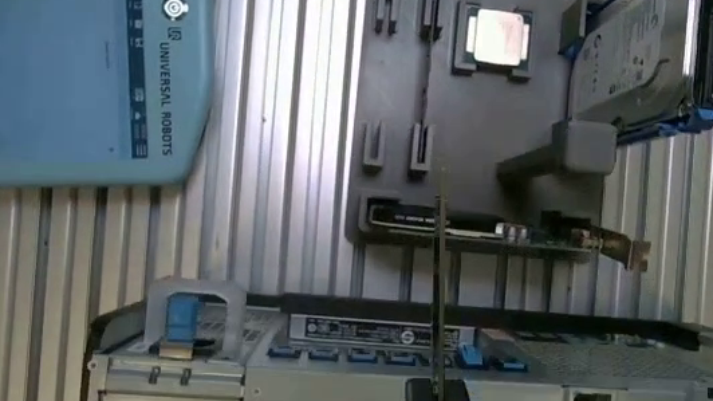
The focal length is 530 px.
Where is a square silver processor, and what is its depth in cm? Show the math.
Position in the image: (499, 35)
Opposite edges: (466, 34), (529, 41)
Size in the image = √((529 - 466)² + (41 - 34)²) = 63 px
Actual size ≈ 5.1 cm
Distance = focal length × actual size / size in the image = 530 × 5.1 / 63 = 42.9 cm
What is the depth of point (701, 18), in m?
0.291
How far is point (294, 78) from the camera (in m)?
0.416
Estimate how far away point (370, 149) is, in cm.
40.2
